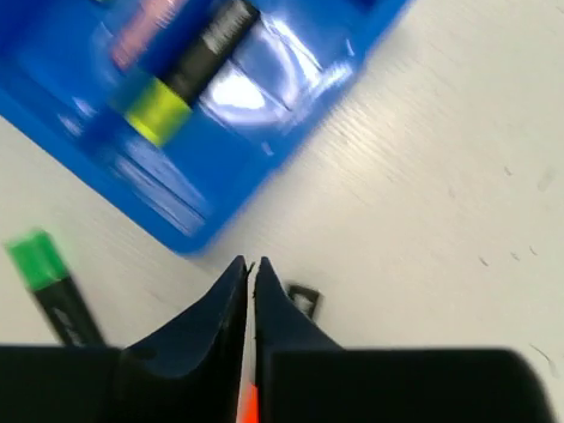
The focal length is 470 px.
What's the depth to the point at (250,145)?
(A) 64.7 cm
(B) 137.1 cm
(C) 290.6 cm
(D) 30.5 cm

D

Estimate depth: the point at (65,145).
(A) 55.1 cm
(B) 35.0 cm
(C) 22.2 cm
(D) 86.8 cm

C

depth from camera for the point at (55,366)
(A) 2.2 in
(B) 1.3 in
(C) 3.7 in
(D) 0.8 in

B

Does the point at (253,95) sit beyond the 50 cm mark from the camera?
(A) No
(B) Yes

A

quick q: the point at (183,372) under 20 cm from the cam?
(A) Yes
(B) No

A

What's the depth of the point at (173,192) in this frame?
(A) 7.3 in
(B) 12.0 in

B

